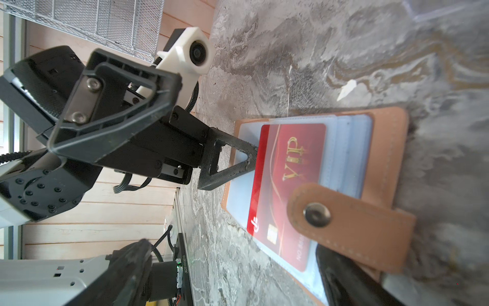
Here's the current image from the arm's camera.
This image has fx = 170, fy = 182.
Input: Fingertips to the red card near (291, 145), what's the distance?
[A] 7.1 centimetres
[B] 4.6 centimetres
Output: A
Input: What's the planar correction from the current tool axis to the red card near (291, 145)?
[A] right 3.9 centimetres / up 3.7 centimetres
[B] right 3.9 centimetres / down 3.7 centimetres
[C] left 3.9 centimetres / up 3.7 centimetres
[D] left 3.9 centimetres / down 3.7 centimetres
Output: A
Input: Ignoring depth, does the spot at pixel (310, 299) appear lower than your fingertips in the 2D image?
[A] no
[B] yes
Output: B
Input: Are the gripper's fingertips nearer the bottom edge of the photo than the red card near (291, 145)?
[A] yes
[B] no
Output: A
